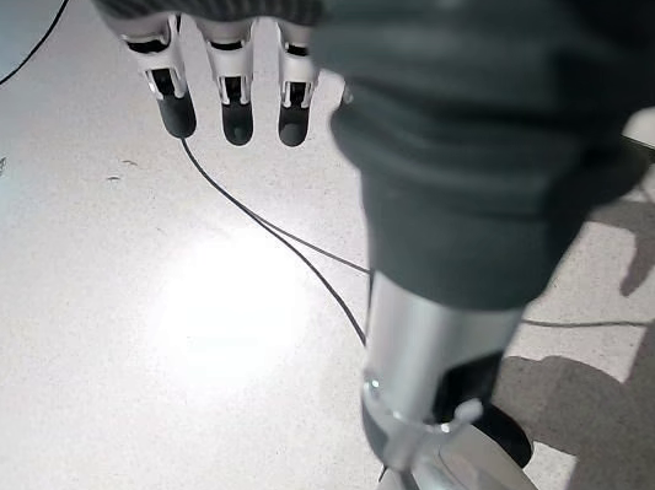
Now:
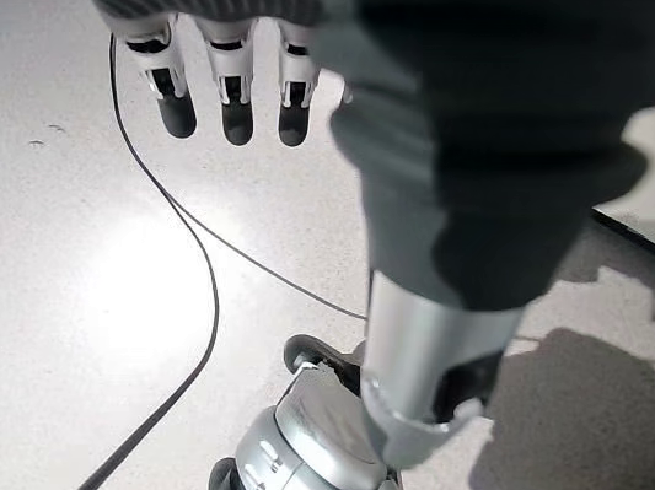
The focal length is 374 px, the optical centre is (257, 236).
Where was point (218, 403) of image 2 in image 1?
[310, 432]
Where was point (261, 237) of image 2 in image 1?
[339, 250]
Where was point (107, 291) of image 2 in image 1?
[187, 317]
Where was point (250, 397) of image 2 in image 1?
[345, 425]
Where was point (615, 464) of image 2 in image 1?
out of view
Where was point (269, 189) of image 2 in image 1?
[344, 199]
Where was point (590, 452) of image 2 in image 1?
out of view
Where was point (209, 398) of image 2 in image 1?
[300, 426]
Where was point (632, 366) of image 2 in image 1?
out of view
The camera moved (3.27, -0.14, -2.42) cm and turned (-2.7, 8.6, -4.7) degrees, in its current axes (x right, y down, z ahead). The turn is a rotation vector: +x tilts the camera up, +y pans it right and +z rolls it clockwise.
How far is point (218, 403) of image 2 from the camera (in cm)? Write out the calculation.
In image 1: (310, 432)
Lens distortion: small
Without the rotation = (310, 432) rotated by (2.7, -8.6, 4.7) degrees = (238, 410)
Disparity in x = 238 − 218 = 20 px
Pixels from centre = 238 − 257 = -19 px
Depth = (focal length × move right − pixels from centre × move ahead) / disparity = (374 × 3.27 − (-19) × (-2.42)) / 20 = (1222.98 − 45.98) / 20 = 1177 / 20 = 58.9 cm
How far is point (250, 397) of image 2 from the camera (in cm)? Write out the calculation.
In image 1: (345, 425)
Lens distortion: small
Without the rotation = (345, 425) rotated by (2.7, -8.6, 4.7) degrees = (272, 404)
Disparity in x = 272 − 250 = 22 px
Pixels from centre = 272 − 257 = 15 px
Depth = (focal length × move right − pixels from centre × move ahead) / disparity = (374 × 3.27 − 15 × (-2.42)) / 22 = (1222.98 − (-36.3)) / 22 = 1259.28 / 22 = 57.2 cm
